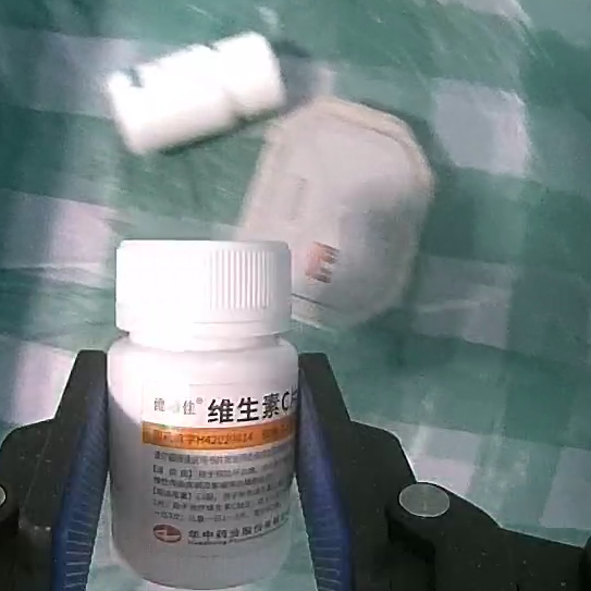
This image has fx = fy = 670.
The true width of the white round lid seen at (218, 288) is 1.4 cm.
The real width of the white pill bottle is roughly 2.8 cm.
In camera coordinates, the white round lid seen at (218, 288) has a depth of 9.8 cm.
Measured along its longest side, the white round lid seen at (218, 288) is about 2.7 cm.
